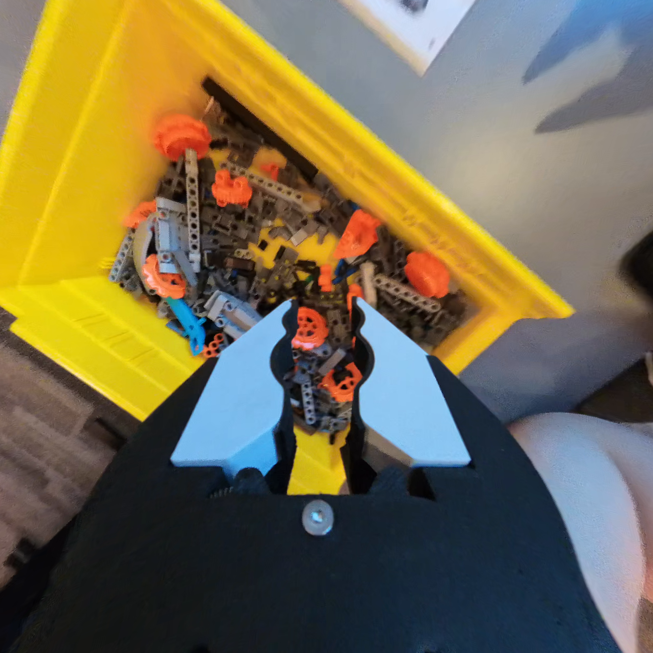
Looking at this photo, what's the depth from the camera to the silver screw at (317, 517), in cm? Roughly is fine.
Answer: 5 cm.
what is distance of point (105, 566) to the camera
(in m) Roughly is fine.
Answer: 0.05 m.
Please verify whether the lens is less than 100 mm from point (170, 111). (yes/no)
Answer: No.
